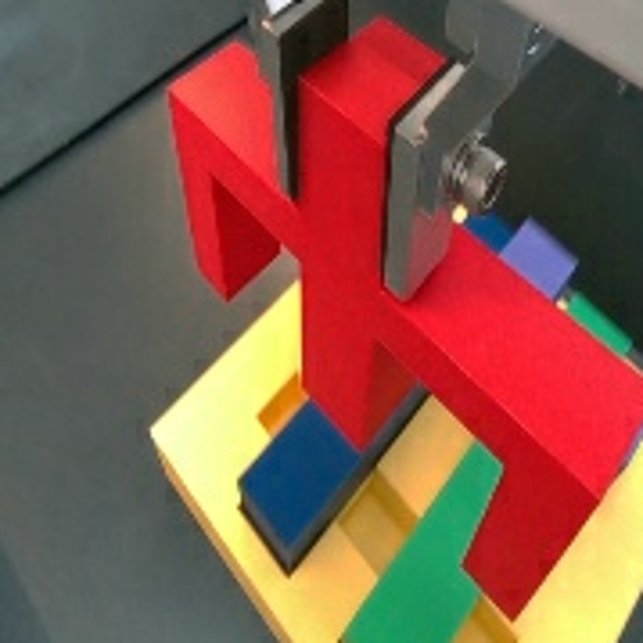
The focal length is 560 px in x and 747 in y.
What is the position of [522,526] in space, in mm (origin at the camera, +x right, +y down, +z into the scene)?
(53, 41, 146)

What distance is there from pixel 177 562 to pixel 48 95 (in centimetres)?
30.6

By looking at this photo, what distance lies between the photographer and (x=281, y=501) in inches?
10.58

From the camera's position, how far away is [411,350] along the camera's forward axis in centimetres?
15.0

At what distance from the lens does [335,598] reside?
27.7 centimetres

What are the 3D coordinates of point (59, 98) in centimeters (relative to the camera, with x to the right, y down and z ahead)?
(-21.5, -13.7, 46.0)

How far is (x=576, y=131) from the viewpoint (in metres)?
0.387

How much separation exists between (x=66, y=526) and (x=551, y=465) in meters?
0.305

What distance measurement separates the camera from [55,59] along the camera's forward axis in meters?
0.458

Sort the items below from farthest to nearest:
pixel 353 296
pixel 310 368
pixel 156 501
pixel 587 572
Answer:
1. pixel 156 501
2. pixel 587 572
3. pixel 310 368
4. pixel 353 296

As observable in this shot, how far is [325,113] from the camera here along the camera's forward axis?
136 millimetres

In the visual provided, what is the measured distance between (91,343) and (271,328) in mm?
142

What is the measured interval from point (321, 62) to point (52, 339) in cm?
32.1

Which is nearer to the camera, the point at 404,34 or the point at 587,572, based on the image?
the point at 404,34

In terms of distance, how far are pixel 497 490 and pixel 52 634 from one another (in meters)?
0.278

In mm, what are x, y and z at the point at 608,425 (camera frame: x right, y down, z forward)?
(68, 19, 131)

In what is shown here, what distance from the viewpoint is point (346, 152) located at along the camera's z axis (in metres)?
0.135

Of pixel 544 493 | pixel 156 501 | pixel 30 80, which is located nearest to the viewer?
pixel 544 493

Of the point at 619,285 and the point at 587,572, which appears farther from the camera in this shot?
the point at 619,285

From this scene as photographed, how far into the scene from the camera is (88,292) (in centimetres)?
41.1

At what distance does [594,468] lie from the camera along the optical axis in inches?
4.94

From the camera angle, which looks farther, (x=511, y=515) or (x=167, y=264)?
(x=167, y=264)

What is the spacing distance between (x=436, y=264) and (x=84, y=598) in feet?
0.912
